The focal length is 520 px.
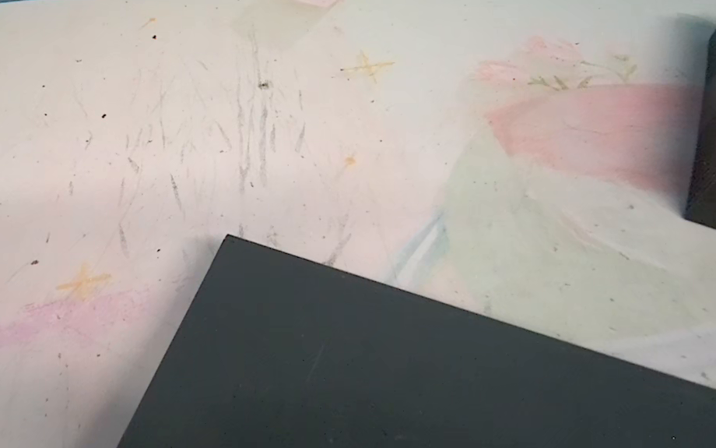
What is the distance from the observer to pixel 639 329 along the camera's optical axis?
23.4 cm

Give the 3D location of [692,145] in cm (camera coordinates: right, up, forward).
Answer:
(14.6, 3.5, 30.3)

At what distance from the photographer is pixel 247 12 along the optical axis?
1.147 ft

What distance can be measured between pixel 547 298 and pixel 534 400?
0.063 m

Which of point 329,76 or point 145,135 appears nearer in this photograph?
point 145,135

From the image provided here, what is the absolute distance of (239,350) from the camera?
0.558 ft

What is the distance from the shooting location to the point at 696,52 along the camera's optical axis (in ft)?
1.161

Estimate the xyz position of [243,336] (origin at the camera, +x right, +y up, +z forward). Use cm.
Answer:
(-4.0, -3.6, 17.3)

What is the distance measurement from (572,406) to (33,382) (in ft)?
0.595

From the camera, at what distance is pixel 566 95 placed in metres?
0.319

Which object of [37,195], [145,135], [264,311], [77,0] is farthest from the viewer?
[77,0]

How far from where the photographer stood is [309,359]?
17.4 cm

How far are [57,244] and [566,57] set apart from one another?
11.61 inches

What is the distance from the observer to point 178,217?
0.233 m

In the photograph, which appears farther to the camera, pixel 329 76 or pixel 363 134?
pixel 329 76

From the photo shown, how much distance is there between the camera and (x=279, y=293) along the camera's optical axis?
0.185m

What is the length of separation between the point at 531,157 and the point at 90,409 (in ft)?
0.742

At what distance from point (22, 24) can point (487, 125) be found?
313mm

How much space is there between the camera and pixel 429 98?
1.004ft

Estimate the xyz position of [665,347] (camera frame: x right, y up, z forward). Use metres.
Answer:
(0.103, -0.041, 0.230)

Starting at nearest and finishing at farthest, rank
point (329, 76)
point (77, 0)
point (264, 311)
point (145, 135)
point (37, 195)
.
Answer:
point (264, 311) → point (37, 195) → point (145, 135) → point (329, 76) → point (77, 0)

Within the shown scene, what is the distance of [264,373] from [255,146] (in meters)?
0.133

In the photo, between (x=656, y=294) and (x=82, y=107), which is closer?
(x=656, y=294)
